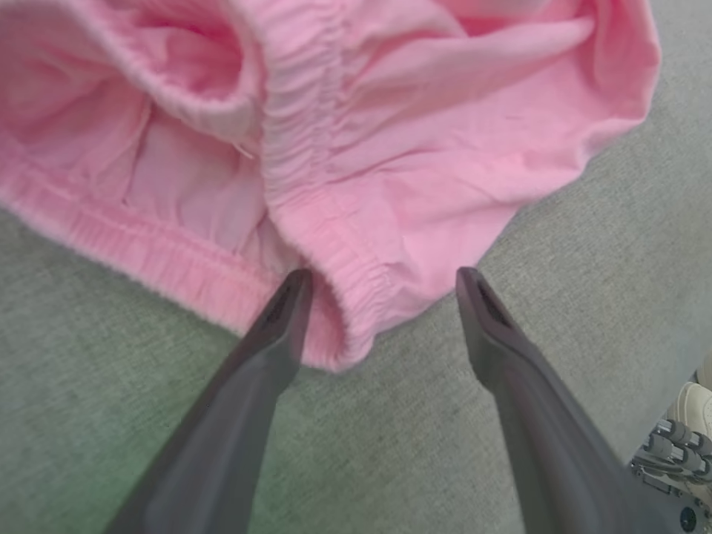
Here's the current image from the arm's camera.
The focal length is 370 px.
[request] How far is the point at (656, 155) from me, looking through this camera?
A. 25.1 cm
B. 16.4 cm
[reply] B.
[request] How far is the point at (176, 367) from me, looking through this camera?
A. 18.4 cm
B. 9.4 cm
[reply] B.
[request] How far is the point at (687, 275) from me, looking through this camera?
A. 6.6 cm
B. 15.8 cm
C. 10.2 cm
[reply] B.
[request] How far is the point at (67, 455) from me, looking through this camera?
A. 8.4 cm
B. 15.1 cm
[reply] A.
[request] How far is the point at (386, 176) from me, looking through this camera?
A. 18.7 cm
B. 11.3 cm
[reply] B.
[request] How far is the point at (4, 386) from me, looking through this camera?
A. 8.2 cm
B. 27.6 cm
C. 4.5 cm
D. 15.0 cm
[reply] A.
